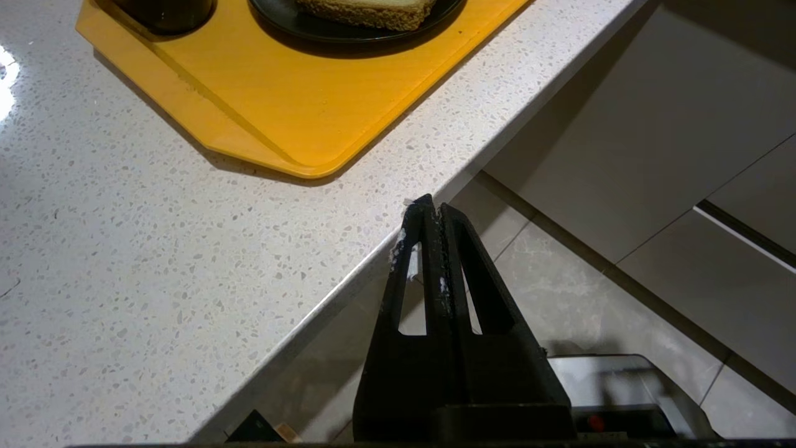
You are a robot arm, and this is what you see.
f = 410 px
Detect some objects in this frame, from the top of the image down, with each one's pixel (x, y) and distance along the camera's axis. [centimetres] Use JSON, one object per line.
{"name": "black plate", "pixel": [295, 26], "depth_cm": 32.5}
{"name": "yellow tray", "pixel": [243, 93], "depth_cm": 31.4}

